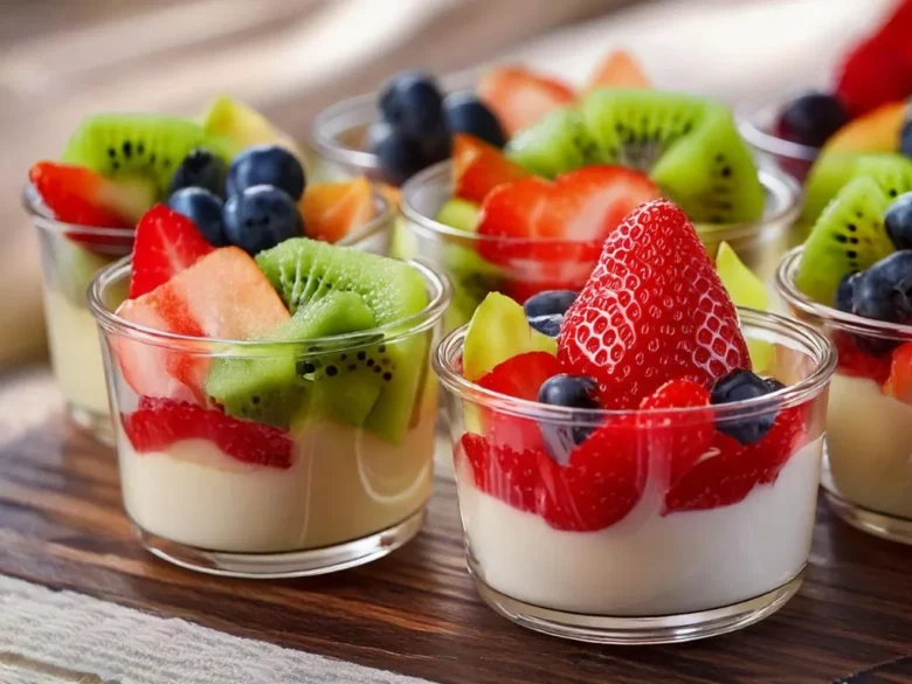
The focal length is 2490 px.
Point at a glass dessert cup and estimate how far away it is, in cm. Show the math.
Location: (557, 270)
Edges: (399, 251), (787, 234)
Apparent size = sqrt((787 - 399)^2 + (251 - 234)^2) = 388 px
True size: about 8.1 cm
Depth = focal length * true size / apparent size = 2490 * 8.1 / 388 = 52.0 cm
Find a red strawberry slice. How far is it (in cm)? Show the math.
Location: (651, 312)
Edges: (622, 406), (681, 209)
Apparent size = sqrt((681 - 622)^2 + (406 - 209)^2) = 206 px
True size: about 3.6 cm
Depth = focal length * true size / apparent size = 2490 * 3.6 / 206 = 43.5 cm
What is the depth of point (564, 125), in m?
0.55
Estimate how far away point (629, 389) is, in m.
0.43
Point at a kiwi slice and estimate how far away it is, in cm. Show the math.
Location: (384, 303)
Edges: (306, 239), (416, 396)
Apparent size = sqrt((416 - 306)^2 + (396 - 239)^2) = 192 px
True size: about 3.6 cm
Depth = focal length * true size / apparent size = 2490 * 3.6 / 192 = 46.7 cm
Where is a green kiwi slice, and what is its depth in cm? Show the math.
Location: (137, 145)
Edges: (66, 146), (225, 145)
Apparent size = sqrt((225 - 66)^2 + (146 - 145)^2) = 159 px
True size: about 3.3 cm
Depth = focal length * true size / apparent size = 2490 * 3.3 / 159 = 51.7 cm
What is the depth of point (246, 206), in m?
0.49
